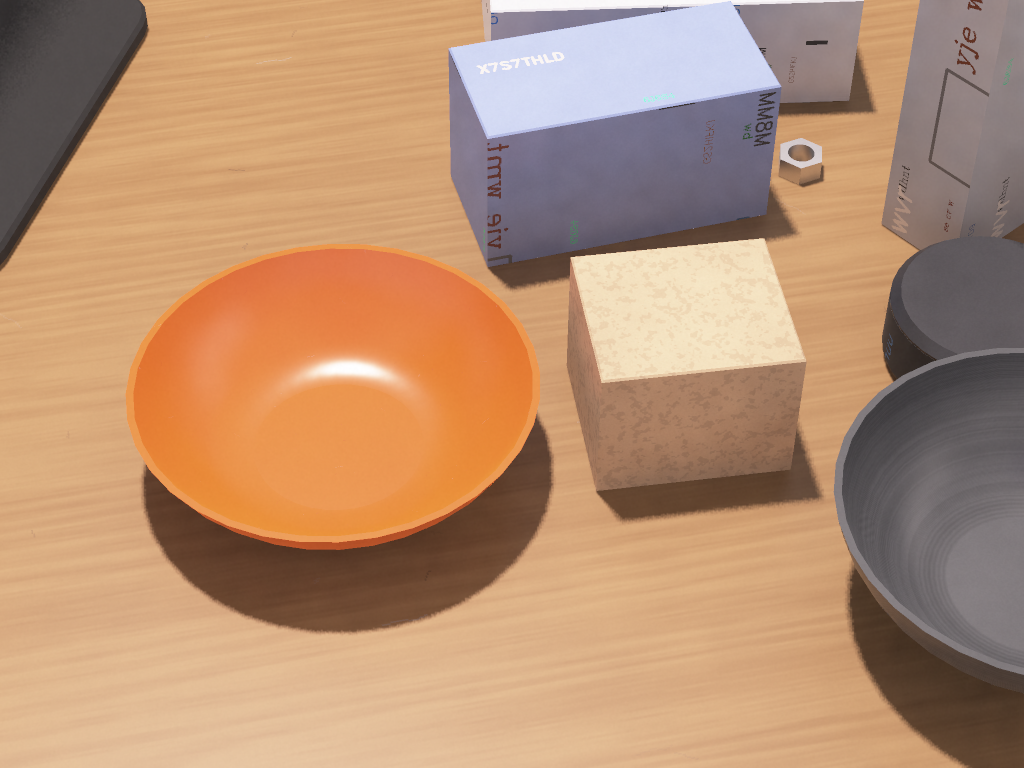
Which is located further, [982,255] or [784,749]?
[982,255]

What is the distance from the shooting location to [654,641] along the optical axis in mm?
824

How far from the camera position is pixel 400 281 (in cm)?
91.6

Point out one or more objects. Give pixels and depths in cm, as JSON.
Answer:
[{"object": "box", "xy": [611, 131], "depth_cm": 93.0}]

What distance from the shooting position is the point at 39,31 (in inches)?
42.11

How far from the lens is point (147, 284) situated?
959 mm

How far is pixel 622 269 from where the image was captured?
2.865 feet

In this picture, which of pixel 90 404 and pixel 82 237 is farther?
pixel 82 237

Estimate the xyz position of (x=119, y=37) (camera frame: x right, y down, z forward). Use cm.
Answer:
(-19.3, -17.1, 106.7)

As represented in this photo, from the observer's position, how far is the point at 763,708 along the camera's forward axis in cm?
80.3

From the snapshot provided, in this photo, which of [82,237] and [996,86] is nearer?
[996,86]

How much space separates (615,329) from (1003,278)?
0.180m

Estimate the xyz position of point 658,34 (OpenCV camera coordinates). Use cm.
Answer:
(6.5, -15.5, 96.3)

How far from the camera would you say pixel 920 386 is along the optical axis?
0.854 m

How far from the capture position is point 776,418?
0.860 m

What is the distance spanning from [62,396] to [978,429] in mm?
379

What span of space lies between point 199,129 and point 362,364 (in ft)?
0.601

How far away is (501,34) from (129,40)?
0.192 metres
